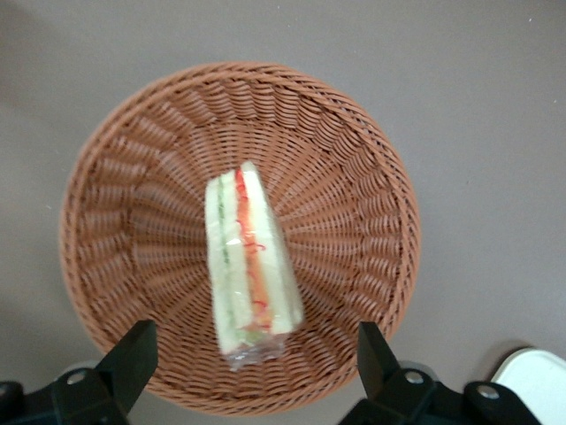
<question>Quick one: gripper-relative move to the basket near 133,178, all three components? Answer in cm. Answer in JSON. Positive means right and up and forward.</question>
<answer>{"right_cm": -12.3, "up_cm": 6.2, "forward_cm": 15.5}</answer>
